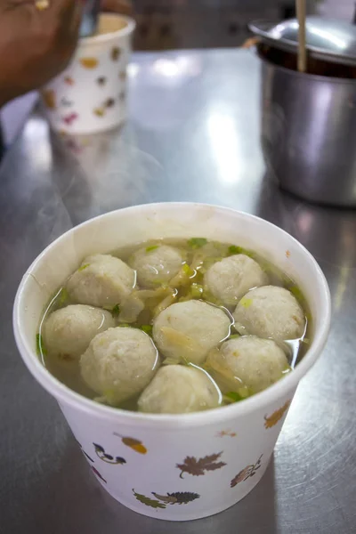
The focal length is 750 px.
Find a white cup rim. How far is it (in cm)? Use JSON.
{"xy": [175, 418], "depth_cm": 26.1}
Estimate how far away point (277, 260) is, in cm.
35.5
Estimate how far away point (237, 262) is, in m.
0.358
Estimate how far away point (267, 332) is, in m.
0.327
